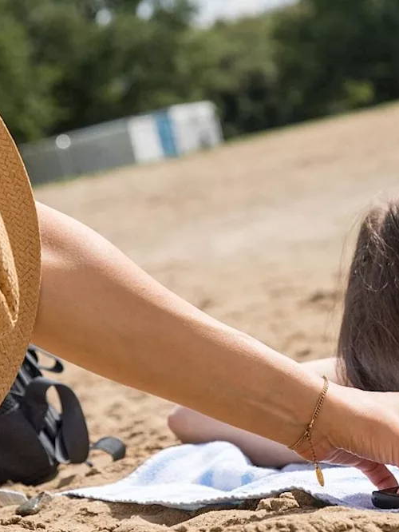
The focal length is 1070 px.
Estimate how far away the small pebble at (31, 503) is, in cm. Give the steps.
Opposite edges: (18, 515), (49, 494)
Physical span ≈ 9.8 cm
Span in pixels = √((49 − 18)² + (515 − 494)²) = 37 px
Depth = focal length × physical span / span in pixels = 1070 × 9.8 / 37 = 283.4 cm
